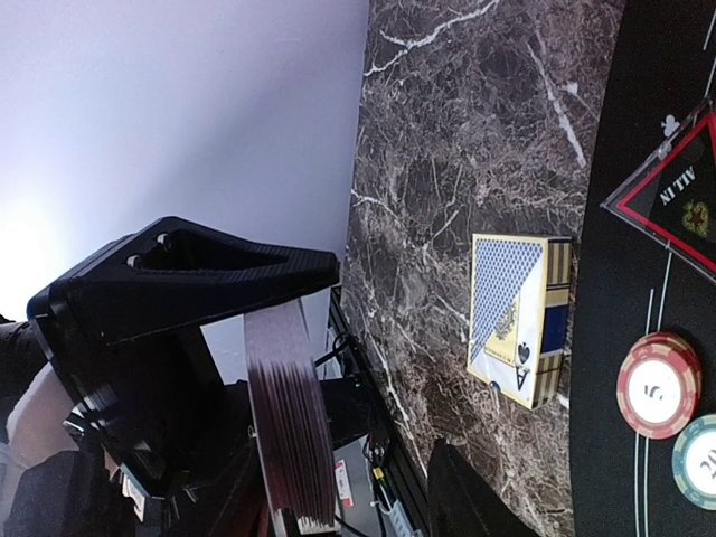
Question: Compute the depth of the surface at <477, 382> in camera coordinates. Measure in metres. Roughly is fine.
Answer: 0.26 m

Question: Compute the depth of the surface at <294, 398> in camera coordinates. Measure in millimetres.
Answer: 82 mm

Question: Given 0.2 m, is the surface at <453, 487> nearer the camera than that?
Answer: Yes

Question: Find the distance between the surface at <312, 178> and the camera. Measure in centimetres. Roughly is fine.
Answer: 54 cm

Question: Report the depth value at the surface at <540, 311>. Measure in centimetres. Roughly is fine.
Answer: 17 cm

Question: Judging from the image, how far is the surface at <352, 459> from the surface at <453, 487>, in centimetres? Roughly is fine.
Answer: 56 cm

